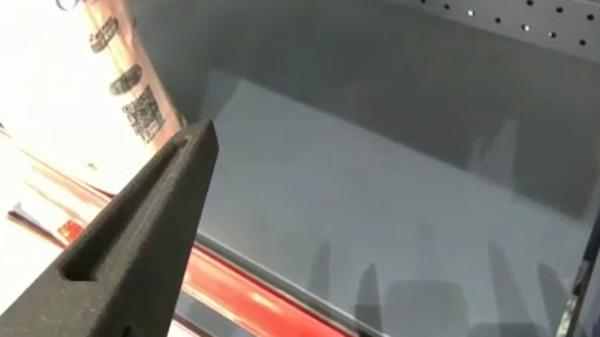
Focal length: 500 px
Give the 3D distance separating pixel [540, 286] and pixel [508, 67]. Use mm.
197 millimeters.
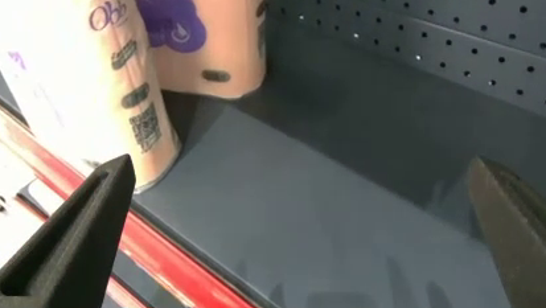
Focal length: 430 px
Give the 3D distance separating pixel [48, 139] and pixel [512, 77]. Use mm.
413 millimeters.
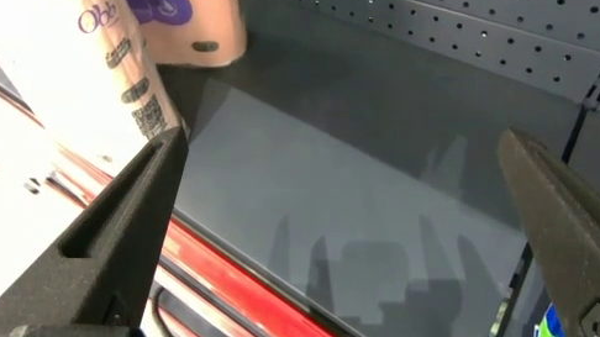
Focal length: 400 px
Give the 3D distance separating pixel [512, 287] and pixel [352, 43]. Use mm.
288 millimeters.
